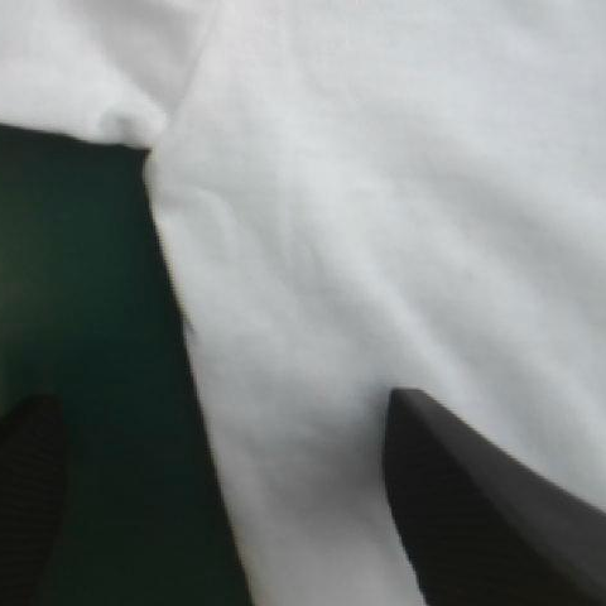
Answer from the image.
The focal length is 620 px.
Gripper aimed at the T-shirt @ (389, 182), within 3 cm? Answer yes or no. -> No
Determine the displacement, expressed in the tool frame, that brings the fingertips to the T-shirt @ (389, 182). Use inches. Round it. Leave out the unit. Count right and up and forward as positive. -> [1, 2, 1]
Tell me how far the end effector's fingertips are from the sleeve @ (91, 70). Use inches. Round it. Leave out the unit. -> 3
